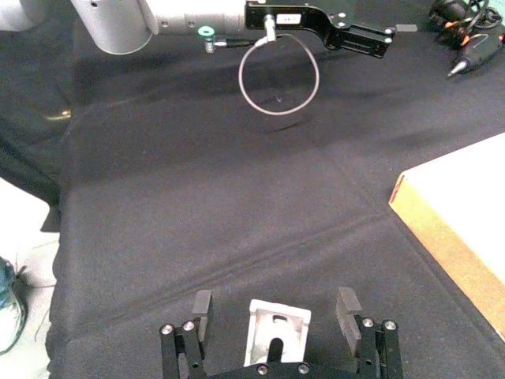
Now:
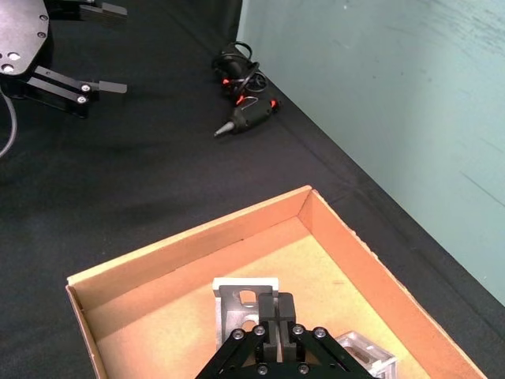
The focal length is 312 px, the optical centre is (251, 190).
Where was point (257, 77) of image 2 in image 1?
[488, 13]
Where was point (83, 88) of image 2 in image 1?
[386, 31]
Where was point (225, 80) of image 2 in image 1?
[448, 24]
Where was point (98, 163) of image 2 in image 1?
[357, 106]
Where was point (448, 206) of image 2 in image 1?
out of view
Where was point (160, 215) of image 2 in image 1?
[423, 142]
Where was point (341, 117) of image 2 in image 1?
out of view
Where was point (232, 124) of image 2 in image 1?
[465, 62]
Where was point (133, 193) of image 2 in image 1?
[394, 127]
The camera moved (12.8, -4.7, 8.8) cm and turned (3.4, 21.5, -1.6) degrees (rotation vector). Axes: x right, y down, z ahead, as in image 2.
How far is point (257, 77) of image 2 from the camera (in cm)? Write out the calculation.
Same point in image 1: (488, 13)
Lens distortion: small
With the camera's turn undone = (488, 13) rotated by (-3.4, -21.5, 1.6) degrees = (339, 68)
Disparity in x = 339 - 257 = 82 px
Pixels from centre = 339 - 251 = 88 px
Depth = (focal length · move right - pixels from centre · move ahead) / disparity = (312 · 12.8 - 88 · 8.8) / 82 = (3993.6 - 774.4) / 82 = 3219.2 / 82 = 39.3 cm
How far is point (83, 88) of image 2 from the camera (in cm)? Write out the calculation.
Same point in image 1: (386, 31)
Lens distortion: small
With the camera's turn undone = (386, 31) rotated by (-3.4, -21.5, 1.6) degrees = (263, 68)
Disparity in x = 263 - 83 = 180 px
Pixels from centre = 263 - 251 = 12 px
Depth = (focal length · move right - pixels from centre · move ahead) / disparity = (312 · 12.8 - 12 · 8.8) / 180 = (3993.6 - 105.6) / 180 = 3888 / 180 = 21.6 cm
